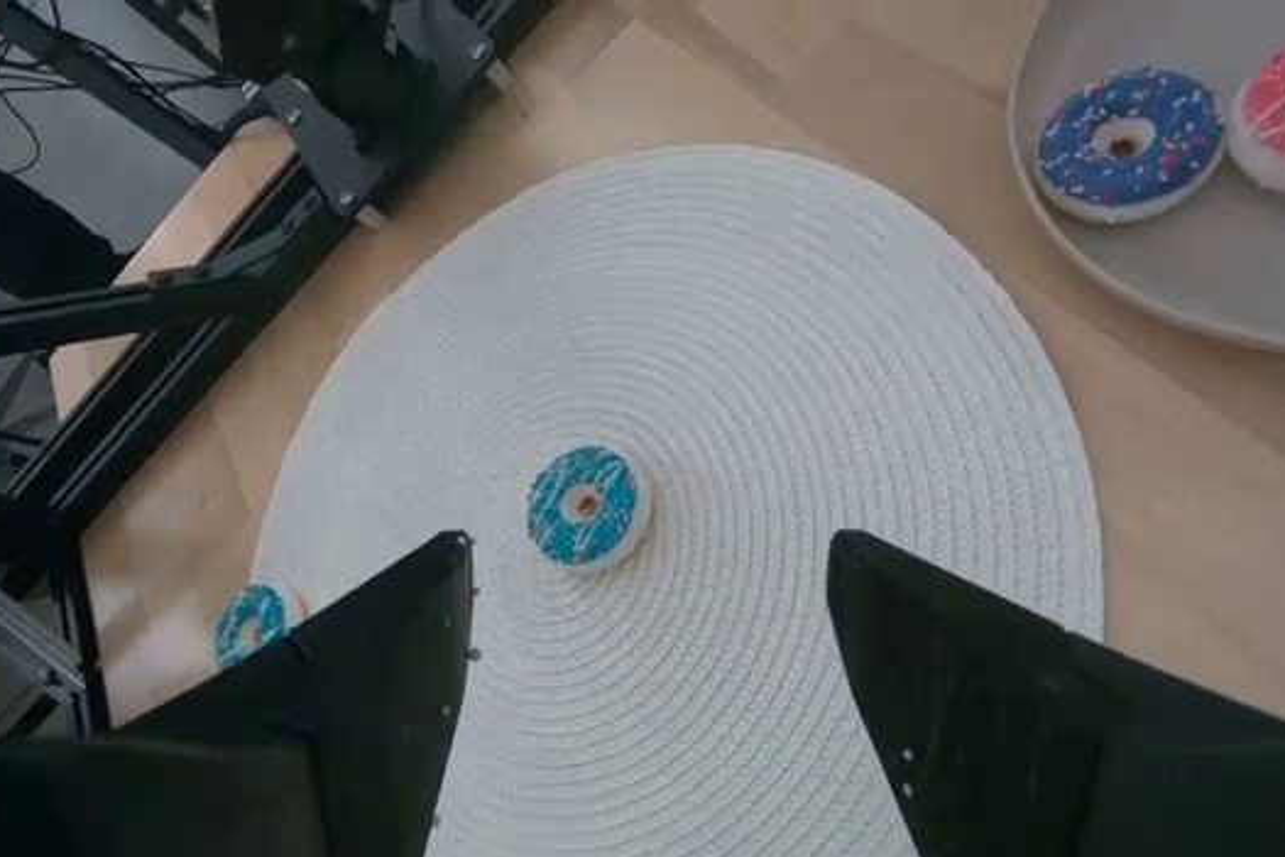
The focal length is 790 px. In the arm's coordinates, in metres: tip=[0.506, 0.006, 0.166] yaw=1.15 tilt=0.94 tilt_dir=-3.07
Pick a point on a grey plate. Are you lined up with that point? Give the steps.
Grey plate: at (1249, 268)
Spot straight below the gripper: (931, 700)
Gap right in the image ≈ 0.107 m
Gap up in the image ≈ 0.111 m
Image right, in the arm's axes = (cos(yaw), sin(yaw)) = (cos(1.15), sin(1.15)) = (0.408, 0.913)
Image up, in the arm's axes = (-sin(yaw), cos(yaw)) = (-0.913, 0.408)
Move = gap right · image right + gap up · image up = 0.107 · (0.408, 0.913) + 0.111 · (-0.913, 0.408) = (-0.058, 0.143) m
Goal = tip + move = (0.506, 0.006) + (-0.058, 0.143) = (0.448, 0.149) m
Distance to move = √((-0.058)² + 0.143²) = 0.154 m
Lined up (within 0.02 m)? 0.154 ≥ 0.02, so no
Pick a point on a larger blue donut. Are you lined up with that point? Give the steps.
Larger blue donut: at (1102, 179)
Spot straight below the gripper: (931, 700)
Gap right in the image ≈ 0.079 m
Gap up in the image ≈ 0.147 m
Image right, in the arm's axes = (cos(yaw), sin(yaw)) = (cos(1.15), sin(1.15)) = (0.408, 0.913)
Image up, in the arm's axes = (-sin(yaw), cos(yaw)) = (-0.913, 0.408)
Move = gap right · image right + gap up · image up = 0.079 · (0.408, 0.913) + 0.147 · (-0.913, 0.408) = (-0.102, 0.132) m
Goal = tip + move = (0.506, 0.006) + (-0.102, 0.132) = (0.404, 0.138) m
Distance to move = √((-0.102)² + 0.132²) = 0.167 m
Lined up (within 0.02 m)? 0.167 ≥ 0.02, so no
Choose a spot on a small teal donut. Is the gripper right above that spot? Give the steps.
Small teal donut: at (586, 522)
Spot straight below the gripper: (931, 700)
Gap right in the image ≈ -0.107 m
Gap up in the image ≈ 0.067 m
Image right, in the arm's axes = (cos(yaw), sin(yaw)) = (cos(1.15), sin(1.15)) = (0.408, 0.913)
Image up, in the arm's axes = (-sin(yaw), cos(yaw)) = (-0.913, 0.408)
Move = gap right · image right + gap up · image up = -0.107 · (0.408, 0.913) + 0.067 · (-0.913, 0.408) = (-0.105, -0.070) m
Goal = tip + move = (0.506, 0.006) + (-0.105, -0.070) = (0.401, -0.064) m
Distance to move = √((-0.105)² + (-0.070)²) = 0.126 m
Lined up (within 0.02 m)? 0.126 ≥ 0.02, so no
